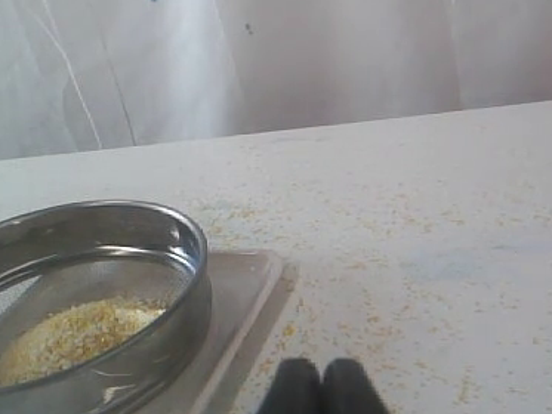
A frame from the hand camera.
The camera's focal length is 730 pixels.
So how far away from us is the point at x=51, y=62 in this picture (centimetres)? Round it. 88 cm
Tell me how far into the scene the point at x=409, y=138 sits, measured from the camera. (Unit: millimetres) 674 mm
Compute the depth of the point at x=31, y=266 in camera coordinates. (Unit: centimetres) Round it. 55 cm
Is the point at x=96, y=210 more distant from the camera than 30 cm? yes
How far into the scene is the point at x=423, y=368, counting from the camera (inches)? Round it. 15 in
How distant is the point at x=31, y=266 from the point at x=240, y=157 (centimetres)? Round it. 24 cm
